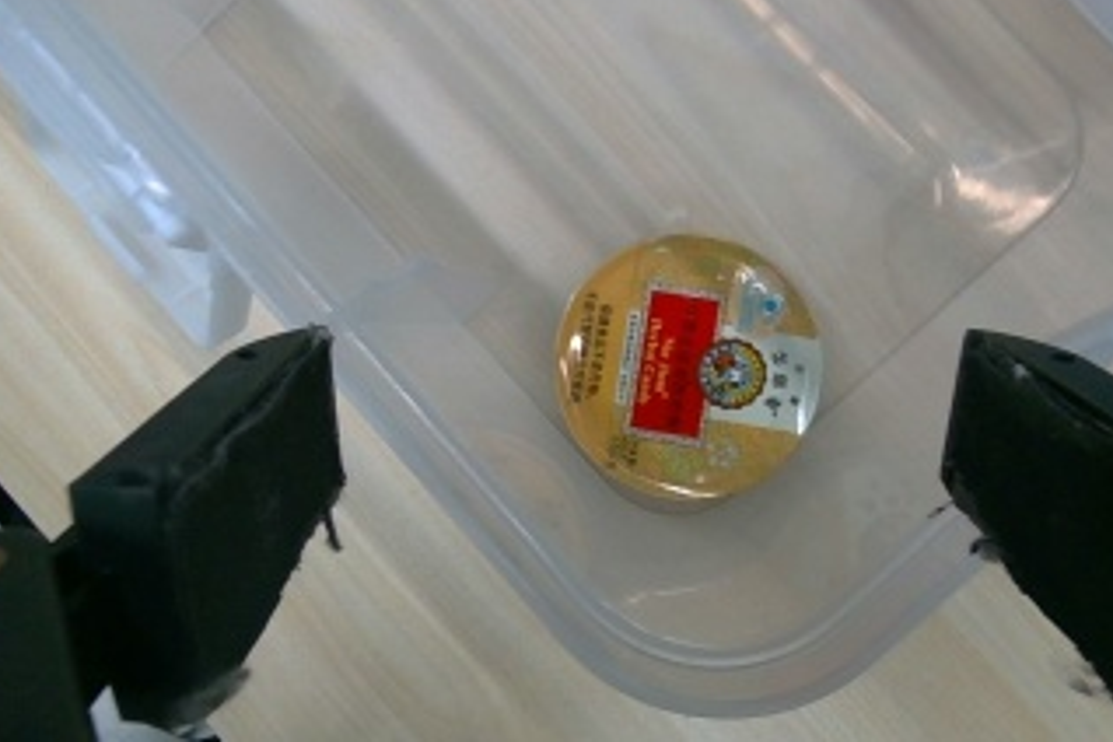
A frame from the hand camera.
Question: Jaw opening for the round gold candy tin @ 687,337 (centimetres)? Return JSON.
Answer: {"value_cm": 6.8}

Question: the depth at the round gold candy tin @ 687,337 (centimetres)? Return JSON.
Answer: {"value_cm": 19.6}

